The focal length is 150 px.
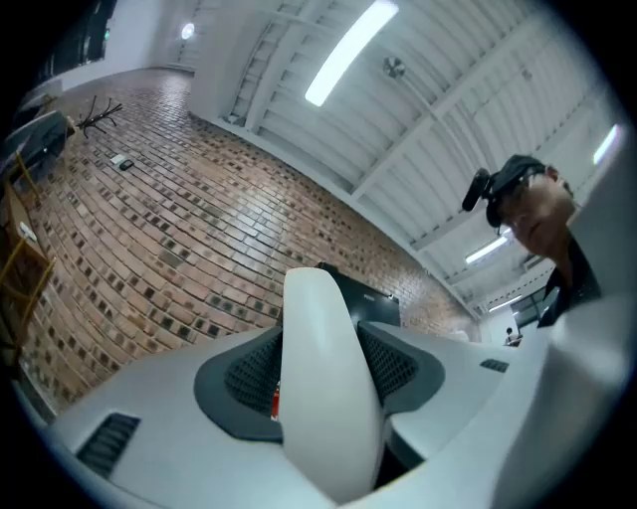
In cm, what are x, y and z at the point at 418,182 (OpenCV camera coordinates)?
(128.2, -92.9, 165.5)

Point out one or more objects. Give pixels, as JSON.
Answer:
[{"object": "white plastic telephone handset", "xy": [328, 397]}]

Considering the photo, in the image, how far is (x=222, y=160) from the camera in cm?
96.2

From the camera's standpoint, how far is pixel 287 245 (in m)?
0.95

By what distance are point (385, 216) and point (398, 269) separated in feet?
3.10

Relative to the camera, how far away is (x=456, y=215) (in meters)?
1.82

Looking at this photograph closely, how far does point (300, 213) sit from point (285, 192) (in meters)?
0.23

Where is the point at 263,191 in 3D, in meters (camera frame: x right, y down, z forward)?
(-0.434, -0.471, 1.054)

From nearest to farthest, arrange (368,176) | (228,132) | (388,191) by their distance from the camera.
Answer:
(228,132) → (368,176) → (388,191)

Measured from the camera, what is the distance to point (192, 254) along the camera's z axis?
0.60 meters

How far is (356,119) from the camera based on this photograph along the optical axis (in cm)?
130.4

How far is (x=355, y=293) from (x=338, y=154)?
1.79 m

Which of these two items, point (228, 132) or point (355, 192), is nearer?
point (228, 132)

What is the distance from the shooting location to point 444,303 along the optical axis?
214.9 centimetres

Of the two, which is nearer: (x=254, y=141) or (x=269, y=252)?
(x=269, y=252)

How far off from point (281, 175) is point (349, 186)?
105.1cm

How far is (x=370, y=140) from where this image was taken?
1.45 meters

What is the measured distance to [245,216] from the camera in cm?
86.9
